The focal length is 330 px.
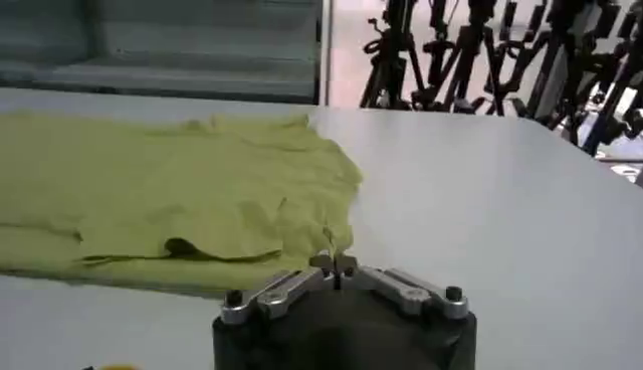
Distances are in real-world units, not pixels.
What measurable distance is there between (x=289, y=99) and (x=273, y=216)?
1.17m

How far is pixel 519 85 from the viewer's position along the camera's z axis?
128.1 centimetres

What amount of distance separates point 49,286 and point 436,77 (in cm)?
115.7

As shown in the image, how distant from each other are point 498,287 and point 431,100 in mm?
1009

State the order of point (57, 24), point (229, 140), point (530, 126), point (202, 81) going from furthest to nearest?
1. point (57, 24)
2. point (202, 81)
3. point (530, 126)
4. point (229, 140)

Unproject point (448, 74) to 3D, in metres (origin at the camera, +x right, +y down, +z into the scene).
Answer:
(0.428, -0.405, 1.154)

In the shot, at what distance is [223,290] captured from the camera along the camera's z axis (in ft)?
0.74

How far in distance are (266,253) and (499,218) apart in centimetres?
22.7

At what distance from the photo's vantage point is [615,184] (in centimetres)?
39.9

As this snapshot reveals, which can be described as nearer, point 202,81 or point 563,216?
point 563,216

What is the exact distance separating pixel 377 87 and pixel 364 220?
0.89 metres

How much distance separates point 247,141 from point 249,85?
672mm

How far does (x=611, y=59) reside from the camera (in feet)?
3.46

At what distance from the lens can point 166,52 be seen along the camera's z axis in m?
1.35

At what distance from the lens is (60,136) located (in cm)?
43.3

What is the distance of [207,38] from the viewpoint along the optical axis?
4.311 ft

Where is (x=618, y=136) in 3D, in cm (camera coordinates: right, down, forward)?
(100.8, -19.0, 113.4)

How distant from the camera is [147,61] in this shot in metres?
1.23

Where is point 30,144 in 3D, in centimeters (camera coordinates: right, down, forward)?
(-36.7, -5.9, 41.0)

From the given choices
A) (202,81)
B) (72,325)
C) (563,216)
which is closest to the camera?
(72,325)

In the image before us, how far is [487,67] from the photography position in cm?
127.6

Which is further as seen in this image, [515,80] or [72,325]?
[515,80]

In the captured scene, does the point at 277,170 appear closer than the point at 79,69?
Yes
